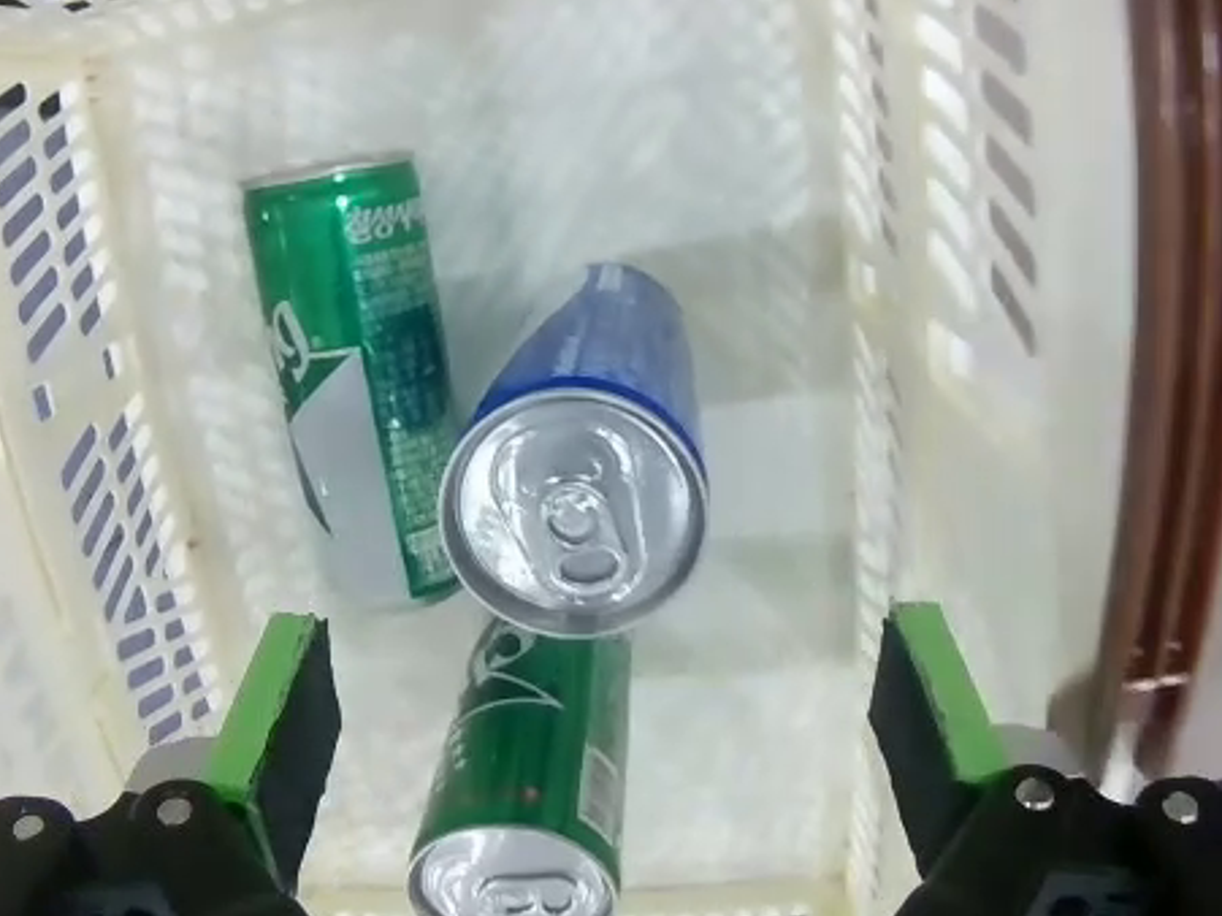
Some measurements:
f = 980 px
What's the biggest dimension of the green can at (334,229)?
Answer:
5 inches
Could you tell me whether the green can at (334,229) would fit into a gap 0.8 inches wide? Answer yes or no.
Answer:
No
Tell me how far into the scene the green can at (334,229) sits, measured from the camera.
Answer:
10 inches
